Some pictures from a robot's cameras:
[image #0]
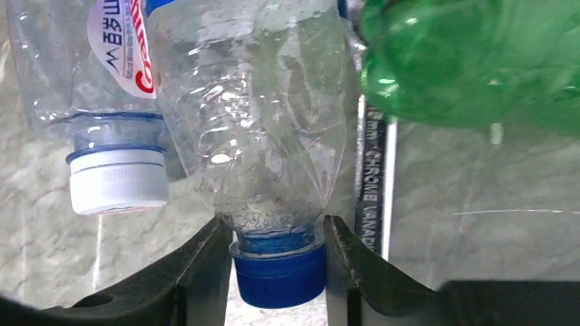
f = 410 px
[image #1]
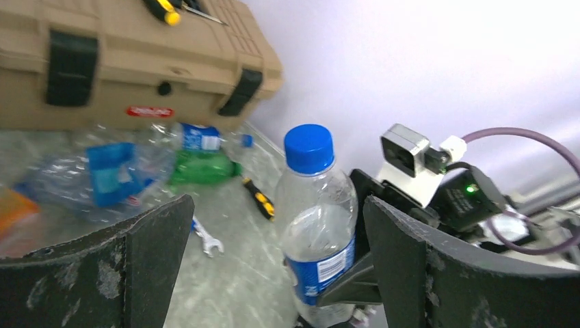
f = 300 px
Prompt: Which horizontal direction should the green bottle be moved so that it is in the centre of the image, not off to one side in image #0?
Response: left

